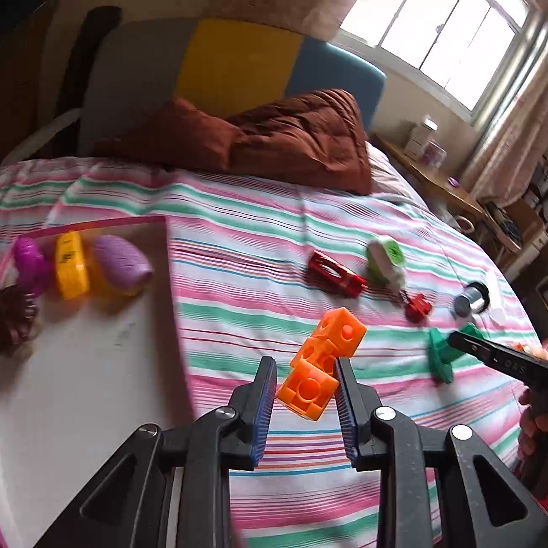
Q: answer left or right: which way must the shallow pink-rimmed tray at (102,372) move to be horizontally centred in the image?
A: right
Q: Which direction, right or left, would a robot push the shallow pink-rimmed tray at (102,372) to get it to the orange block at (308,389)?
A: right
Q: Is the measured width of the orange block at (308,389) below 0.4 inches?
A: No
